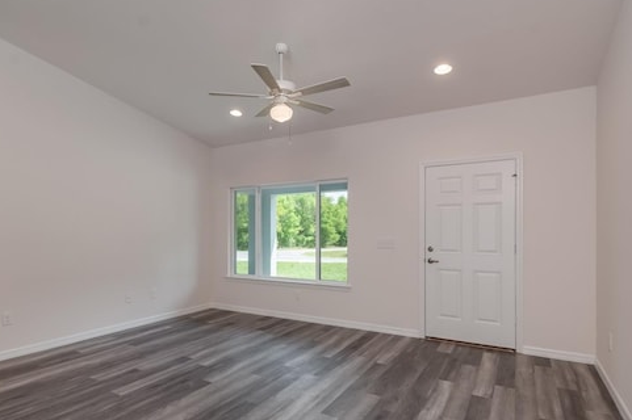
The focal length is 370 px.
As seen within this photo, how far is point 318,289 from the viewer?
5423 millimetres

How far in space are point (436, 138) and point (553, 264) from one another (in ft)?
6.10

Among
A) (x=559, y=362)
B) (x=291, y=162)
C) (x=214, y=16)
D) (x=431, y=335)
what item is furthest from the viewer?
(x=291, y=162)

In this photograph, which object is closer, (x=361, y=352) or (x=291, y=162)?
(x=361, y=352)

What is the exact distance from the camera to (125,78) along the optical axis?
429 centimetres

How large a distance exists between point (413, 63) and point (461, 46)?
447 mm

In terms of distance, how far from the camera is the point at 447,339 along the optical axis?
181 inches

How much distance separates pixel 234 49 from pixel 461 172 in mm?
2924

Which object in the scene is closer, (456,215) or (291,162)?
(456,215)

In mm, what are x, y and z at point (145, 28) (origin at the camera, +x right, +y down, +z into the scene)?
(-1595, -1688, 3377)

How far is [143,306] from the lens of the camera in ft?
16.7

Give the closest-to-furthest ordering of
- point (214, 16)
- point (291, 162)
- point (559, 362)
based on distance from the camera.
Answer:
point (214, 16), point (559, 362), point (291, 162)

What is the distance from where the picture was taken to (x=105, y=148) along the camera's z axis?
15.3 ft

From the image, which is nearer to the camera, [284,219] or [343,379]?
[343,379]

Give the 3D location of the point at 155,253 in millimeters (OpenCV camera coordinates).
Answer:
(-2373, 652, 5301)

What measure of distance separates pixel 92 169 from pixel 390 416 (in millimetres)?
4295

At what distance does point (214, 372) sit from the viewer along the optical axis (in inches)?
136

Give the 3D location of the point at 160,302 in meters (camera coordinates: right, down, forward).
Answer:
(-2.32, 1.39, 5.36)

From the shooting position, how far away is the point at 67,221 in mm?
4201

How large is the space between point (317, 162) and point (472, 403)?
3558mm

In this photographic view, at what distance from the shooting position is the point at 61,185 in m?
4.15

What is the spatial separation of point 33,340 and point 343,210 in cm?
410

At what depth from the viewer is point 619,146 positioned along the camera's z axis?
122 inches
